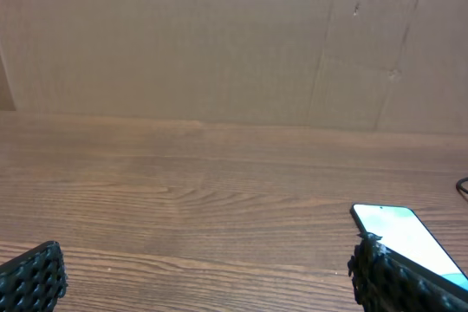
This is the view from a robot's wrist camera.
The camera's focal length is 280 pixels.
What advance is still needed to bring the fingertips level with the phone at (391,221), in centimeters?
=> 20.1 centimeters
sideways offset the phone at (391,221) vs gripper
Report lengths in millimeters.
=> 233 millimeters to the right
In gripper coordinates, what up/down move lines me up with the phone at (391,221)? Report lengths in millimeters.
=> 148 millimeters down
